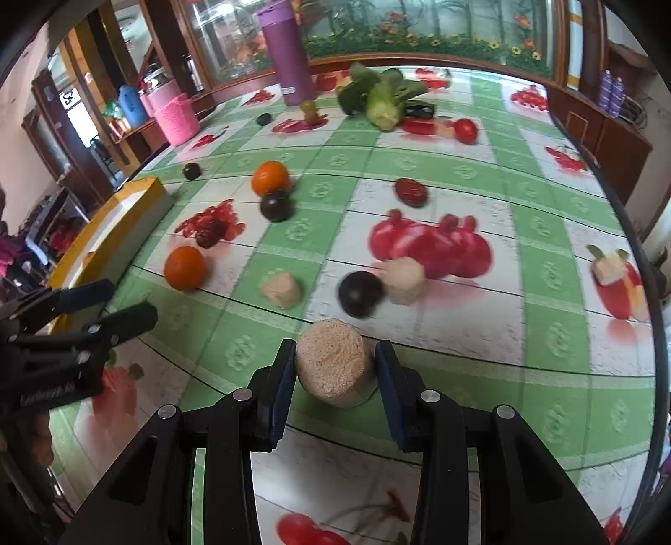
1. Is the orange at x=185, y=267's pixel column index in the image higher than the dark round fruit at x=360, y=290's?
A. yes
B. no
B
2. To push the dark round fruit at x=360, y=290 away from the orange at x=185, y=267, should I put my hand on the left or right side of the dark round fruit at x=360, y=290, as seen from the camera?
A. left
B. right
A
3. Suppose a cable pulls the orange at x=185, y=267 and the beige chunk at x=334, y=364 toward the lens at the same speed. Does the beige chunk at x=334, y=364 arrive first?
A. yes
B. no
A
